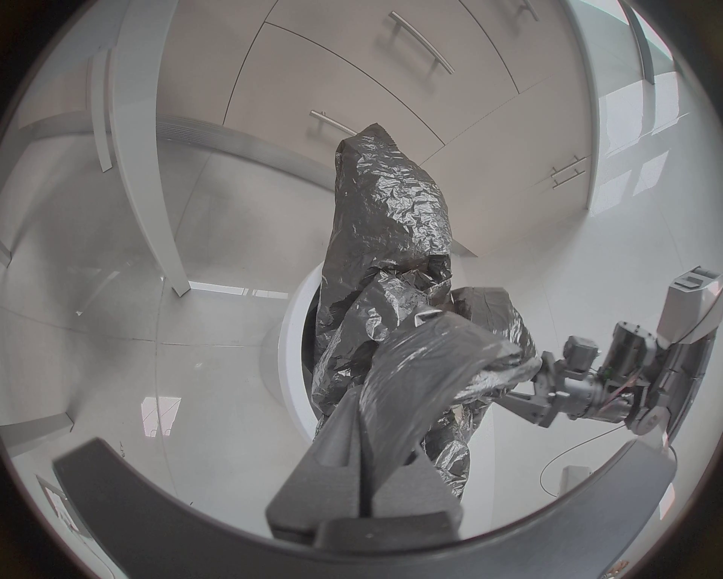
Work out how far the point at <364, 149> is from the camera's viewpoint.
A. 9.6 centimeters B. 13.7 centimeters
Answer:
B
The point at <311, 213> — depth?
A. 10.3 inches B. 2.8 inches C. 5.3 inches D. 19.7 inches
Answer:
D
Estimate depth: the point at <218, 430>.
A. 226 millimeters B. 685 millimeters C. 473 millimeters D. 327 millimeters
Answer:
A
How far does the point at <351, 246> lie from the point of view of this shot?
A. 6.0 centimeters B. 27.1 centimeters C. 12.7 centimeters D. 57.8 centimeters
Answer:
C
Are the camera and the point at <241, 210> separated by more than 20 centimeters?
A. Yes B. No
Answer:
A
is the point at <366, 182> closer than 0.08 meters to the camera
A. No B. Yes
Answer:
A
